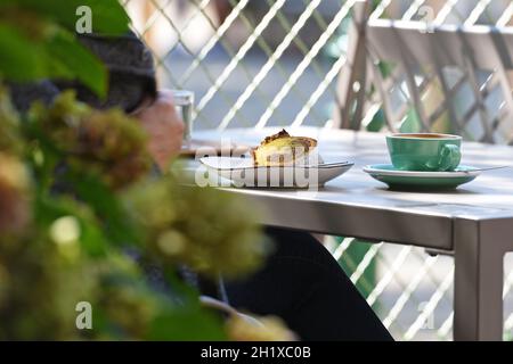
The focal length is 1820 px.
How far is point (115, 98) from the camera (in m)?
2.209
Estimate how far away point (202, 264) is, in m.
1.200
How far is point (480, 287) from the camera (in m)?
2.108
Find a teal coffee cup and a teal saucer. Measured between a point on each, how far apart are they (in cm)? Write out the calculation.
Teal coffee cup: pixel (424, 151), depth ≈ 240.0 cm
Teal saucer: pixel (421, 178), depth ≈ 235.3 cm
Offset in the image plane ≈ 3.6 cm
Depth offset = 240.0 − 235.3 = 4.7 cm
Total distance = √(offset in the image plane² + depth offset²) = √(3.6² + 4.7²) = 5.9 cm
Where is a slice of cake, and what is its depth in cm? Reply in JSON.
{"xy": [284, 150], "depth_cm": 240.3}
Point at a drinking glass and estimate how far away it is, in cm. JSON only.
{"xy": [185, 113], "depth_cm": 270.9}
